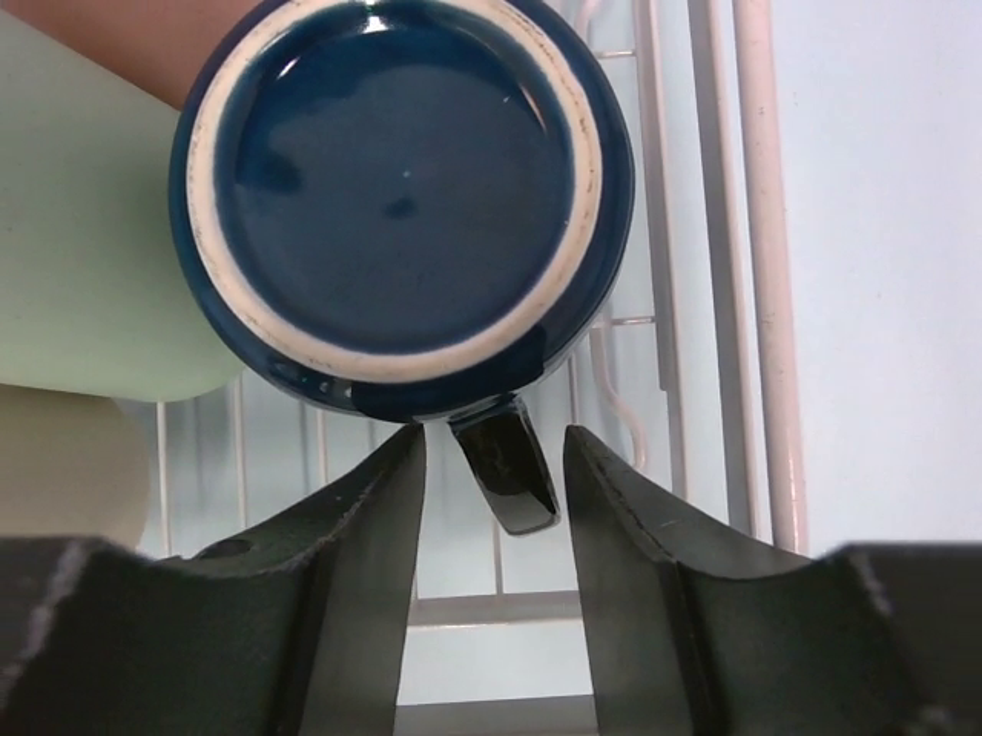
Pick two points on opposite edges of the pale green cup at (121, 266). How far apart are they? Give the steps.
True size: about 8.1 cm
Opposite edges: (121, 80), (121, 397)
Size in pixels = 397 - 80 = 317 px
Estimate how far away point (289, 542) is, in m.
0.078
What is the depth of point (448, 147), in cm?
11.7
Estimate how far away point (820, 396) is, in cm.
21.5
